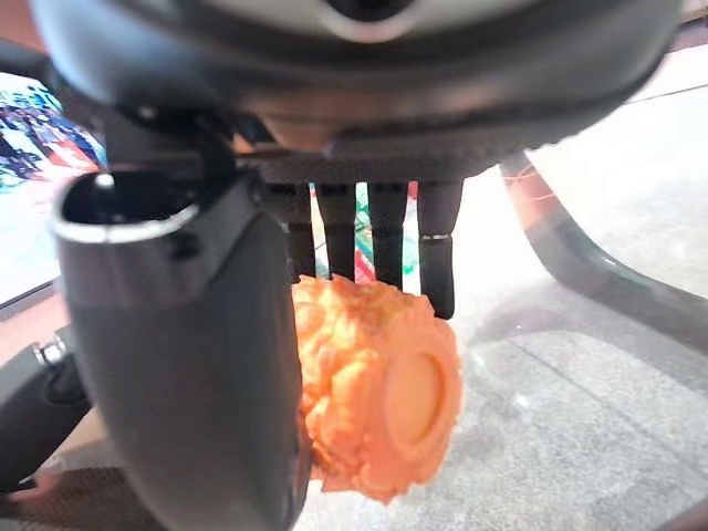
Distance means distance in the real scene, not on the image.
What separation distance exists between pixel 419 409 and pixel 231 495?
6.8 cm

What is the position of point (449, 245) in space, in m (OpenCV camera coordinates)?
(0.039, -0.013, 0.135)

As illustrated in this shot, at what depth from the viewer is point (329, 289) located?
120mm

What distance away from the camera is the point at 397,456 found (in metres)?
0.104

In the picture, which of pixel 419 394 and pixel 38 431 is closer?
pixel 419 394

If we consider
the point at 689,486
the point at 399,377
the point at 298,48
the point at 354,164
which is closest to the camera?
the point at 298,48

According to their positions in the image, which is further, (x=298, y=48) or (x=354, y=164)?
(x=354, y=164)

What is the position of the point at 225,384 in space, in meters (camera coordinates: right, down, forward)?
(-0.019, 0.016, 0.050)

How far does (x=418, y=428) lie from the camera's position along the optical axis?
10.9cm

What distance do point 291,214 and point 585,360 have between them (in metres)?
0.574

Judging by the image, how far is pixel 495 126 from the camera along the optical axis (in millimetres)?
54

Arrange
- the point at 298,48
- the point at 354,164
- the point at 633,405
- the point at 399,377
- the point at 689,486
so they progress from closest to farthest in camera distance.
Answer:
the point at 298,48, the point at 354,164, the point at 399,377, the point at 689,486, the point at 633,405

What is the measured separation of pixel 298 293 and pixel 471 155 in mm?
81

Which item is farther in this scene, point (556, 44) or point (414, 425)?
point (414, 425)

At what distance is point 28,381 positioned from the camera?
6.11 inches

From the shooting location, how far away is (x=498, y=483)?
46.3cm

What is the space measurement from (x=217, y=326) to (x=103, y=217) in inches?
0.84

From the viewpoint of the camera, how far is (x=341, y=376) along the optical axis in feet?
0.342

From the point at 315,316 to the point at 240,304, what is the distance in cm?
6.4

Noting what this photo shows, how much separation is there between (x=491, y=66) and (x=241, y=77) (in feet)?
0.110

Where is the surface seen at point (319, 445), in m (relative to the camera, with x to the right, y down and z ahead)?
(-0.010, 0.050, 0.099)

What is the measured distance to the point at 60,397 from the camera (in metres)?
0.161

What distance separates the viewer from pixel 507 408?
21.08 inches
